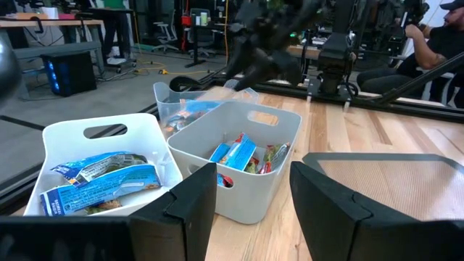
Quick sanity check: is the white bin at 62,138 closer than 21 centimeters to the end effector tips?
No

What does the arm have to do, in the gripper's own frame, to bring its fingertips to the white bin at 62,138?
Left: 24.2 centimeters; down: 5.9 centimeters; forward: 19.5 centimeters

